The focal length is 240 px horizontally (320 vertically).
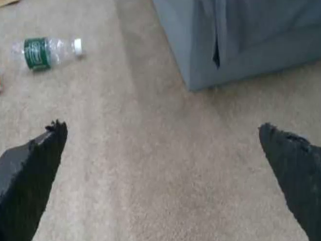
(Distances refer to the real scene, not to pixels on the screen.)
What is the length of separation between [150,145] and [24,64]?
40.2cm

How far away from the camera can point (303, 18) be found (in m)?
0.447

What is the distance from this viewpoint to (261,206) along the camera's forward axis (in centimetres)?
40.5

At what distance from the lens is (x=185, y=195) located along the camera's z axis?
0.421m

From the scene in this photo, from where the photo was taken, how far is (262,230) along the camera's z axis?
383 millimetres

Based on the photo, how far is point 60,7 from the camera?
84.6 cm

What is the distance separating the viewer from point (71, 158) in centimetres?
47.5

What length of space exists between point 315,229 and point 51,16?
901 mm

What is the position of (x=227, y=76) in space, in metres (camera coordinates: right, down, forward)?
(0.153, -0.076, 0.556)

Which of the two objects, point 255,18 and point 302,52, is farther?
point 302,52

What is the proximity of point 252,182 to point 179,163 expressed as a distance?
0.432 feet

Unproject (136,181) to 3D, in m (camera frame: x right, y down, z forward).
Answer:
(-0.045, 0.087, 0.439)

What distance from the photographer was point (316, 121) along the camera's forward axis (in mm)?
500

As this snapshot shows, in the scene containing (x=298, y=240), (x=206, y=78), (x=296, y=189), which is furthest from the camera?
(x=206, y=78)

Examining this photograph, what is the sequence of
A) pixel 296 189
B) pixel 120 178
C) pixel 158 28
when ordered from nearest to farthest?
pixel 296 189 → pixel 120 178 → pixel 158 28

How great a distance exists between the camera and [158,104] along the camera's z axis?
550 mm

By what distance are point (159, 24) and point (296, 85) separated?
0.396 meters

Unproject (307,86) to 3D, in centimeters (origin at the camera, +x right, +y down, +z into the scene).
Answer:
(33.1, -5.6, 55.7)

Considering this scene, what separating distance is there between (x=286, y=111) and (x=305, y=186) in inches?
18.54

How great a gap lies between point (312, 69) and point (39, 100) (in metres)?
0.664

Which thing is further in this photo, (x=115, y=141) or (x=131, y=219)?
(x=115, y=141)

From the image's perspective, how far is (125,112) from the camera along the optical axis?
0.540 m

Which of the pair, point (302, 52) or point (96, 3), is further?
point (96, 3)
